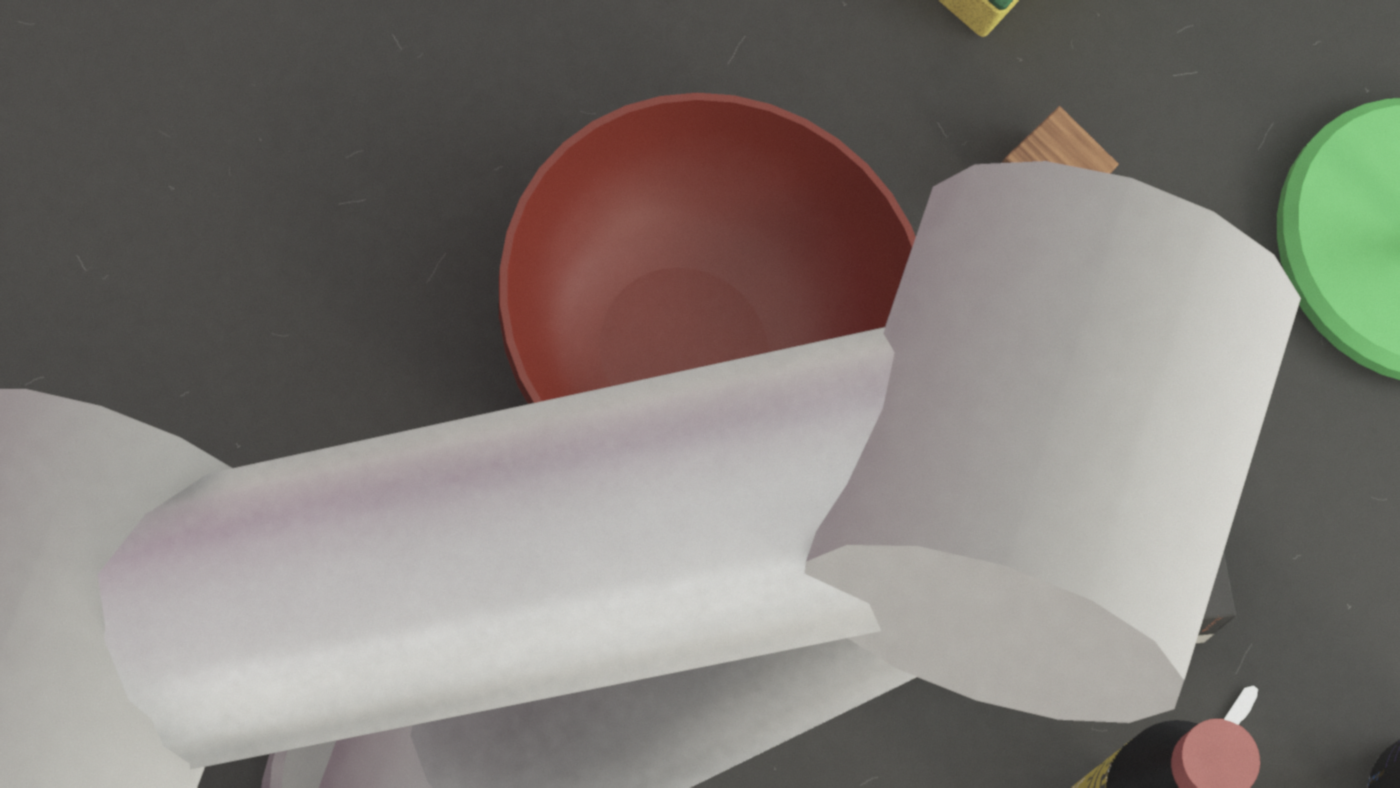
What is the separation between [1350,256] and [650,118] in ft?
1.01

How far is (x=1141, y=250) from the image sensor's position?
1.31m

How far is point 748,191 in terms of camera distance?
1.96 m

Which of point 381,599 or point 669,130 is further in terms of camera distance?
point 669,130

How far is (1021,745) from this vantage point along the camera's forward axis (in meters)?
1.94

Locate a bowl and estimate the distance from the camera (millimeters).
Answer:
(692, 245), 1965 millimeters

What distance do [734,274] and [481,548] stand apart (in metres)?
0.63

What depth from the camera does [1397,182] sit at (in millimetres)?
2032

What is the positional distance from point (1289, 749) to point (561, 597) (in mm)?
683

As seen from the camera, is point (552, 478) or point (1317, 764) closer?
point (552, 478)

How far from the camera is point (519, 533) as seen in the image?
134.3cm

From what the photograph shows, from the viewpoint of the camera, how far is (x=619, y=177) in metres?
1.94

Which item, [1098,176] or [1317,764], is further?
[1317,764]

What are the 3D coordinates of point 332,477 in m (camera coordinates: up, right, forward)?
(-0.024, -0.104, 1.371)

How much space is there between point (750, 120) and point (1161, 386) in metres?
0.65

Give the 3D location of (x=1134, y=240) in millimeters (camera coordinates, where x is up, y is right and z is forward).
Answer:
(41, 117, 1313)

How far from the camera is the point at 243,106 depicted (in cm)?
194.6

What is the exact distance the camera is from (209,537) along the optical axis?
1.37 m
